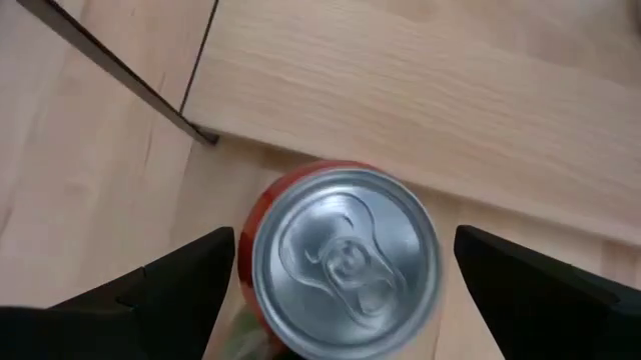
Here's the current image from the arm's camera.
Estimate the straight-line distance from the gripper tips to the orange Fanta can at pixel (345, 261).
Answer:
15 millimetres
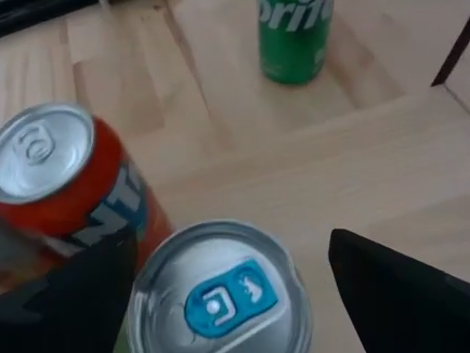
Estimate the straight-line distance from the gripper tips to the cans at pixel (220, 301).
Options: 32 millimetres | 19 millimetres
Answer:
19 millimetres
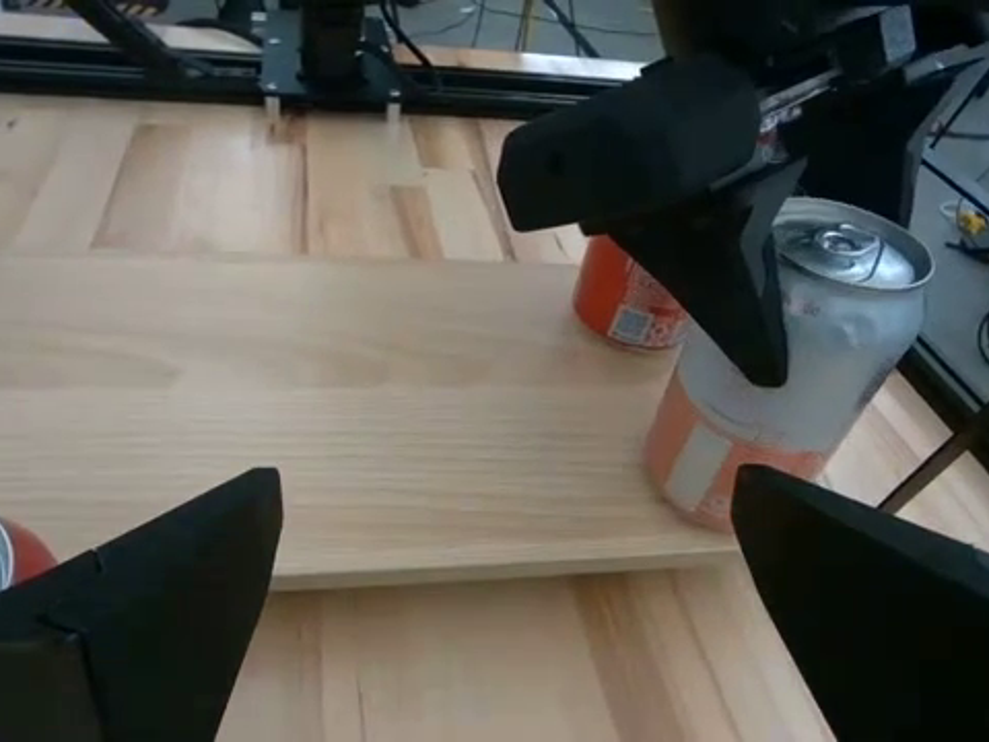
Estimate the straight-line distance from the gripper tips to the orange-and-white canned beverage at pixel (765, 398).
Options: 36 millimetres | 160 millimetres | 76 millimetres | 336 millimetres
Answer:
160 millimetres
